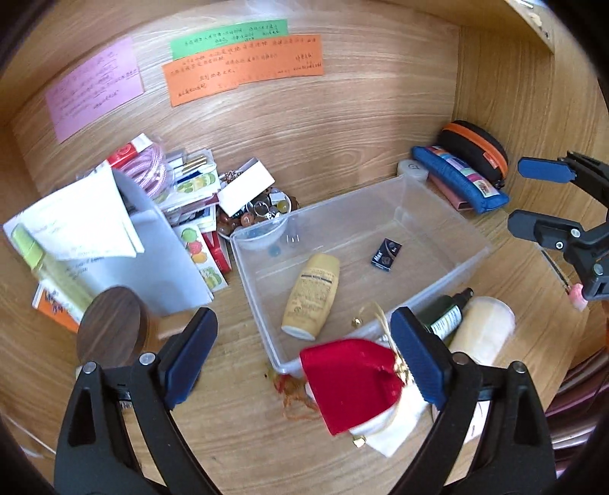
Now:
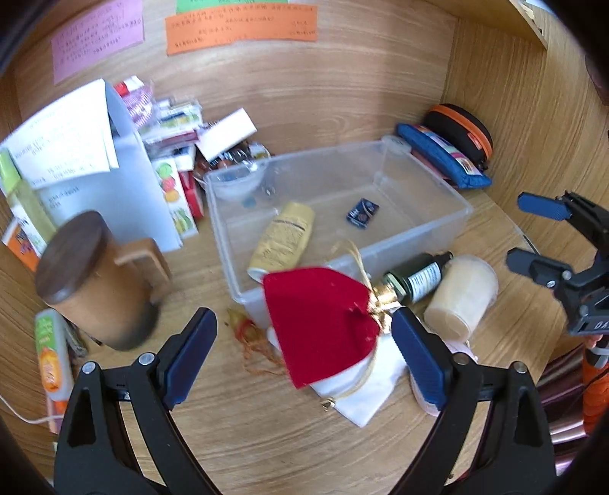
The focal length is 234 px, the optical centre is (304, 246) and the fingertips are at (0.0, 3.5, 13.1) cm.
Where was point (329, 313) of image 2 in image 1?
[360, 375]
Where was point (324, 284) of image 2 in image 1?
[355, 352]
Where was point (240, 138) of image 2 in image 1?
[260, 192]
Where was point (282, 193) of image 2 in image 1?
[307, 239]
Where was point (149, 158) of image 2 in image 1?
[171, 227]
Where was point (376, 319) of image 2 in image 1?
[400, 376]
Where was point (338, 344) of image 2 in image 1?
[368, 398]
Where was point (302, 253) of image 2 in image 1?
[331, 306]
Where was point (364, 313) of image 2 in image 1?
[390, 373]
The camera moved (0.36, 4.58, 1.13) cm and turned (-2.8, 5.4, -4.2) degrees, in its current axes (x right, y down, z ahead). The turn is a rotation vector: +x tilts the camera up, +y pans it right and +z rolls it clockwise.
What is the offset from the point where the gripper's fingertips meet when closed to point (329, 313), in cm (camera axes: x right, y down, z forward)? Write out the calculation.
Same point in image 1: (360, 375)
Lens distortion: too large to triangulate
Depth ≈ 14.1 cm
Right of the camera = (x - centre x) * depth / focal length = (329 - 304) * 14.1 / 234 = 1.5 cm
Down from the camera = (y - centre y) * depth / focal length = (313 - 246) * 14.1 / 234 = 4.0 cm
From the fingertips = (right, down, depth) - fingertips = (1.5, 4.0, 14.1) - (0.0, 3.5, 13.1) = (1.5, 0.5, 1.0) cm
Between the fingers? maybe
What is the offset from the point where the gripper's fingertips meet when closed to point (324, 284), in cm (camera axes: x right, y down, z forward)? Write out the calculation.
Same point in image 1: (355, 352)
Lens distortion: too large to triangulate
Depth ≈ 14.2 cm
Right of the camera = (x - centre x) * depth / focal length = (324 - 304) * 14.2 / 234 = 1.2 cm
Down from the camera = (y - centre y) * depth / focal length = (284 - 246) * 14.2 / 234 = 2.3 cm
From the fingertips = (right, down, depth) - fingertips = (1.2, 2.3, 14.2) - (0.0, 3.5, 13.1) = (1.2, -1.2, 1.1) cm
Between the fingers? maybe
